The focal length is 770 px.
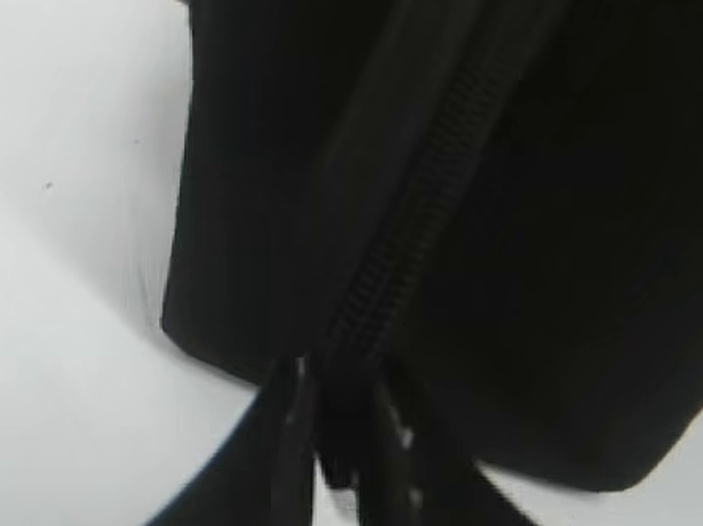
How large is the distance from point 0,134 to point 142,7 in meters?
0.095

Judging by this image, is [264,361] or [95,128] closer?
[264,361]

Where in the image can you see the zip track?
(424,214)

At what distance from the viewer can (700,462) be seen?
211 millimetres

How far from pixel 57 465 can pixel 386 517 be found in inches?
6.88

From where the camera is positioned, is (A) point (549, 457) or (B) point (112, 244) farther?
(B) point (112, 244)

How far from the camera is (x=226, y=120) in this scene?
168mm

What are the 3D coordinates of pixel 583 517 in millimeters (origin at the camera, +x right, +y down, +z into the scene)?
(58, 63, 201)

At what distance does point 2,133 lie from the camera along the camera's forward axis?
31.6 centimetres

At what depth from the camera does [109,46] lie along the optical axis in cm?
34.8

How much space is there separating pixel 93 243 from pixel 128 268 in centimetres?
1.8

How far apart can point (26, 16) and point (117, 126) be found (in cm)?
8.1

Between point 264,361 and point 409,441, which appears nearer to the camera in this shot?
point 409,441

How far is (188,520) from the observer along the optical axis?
0.250 ft

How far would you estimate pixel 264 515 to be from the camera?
0.253ft

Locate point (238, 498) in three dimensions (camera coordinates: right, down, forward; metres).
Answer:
(-0.011, 0.024, 0.080)

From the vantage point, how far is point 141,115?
0.329m

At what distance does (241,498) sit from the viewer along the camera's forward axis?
8.0 cm
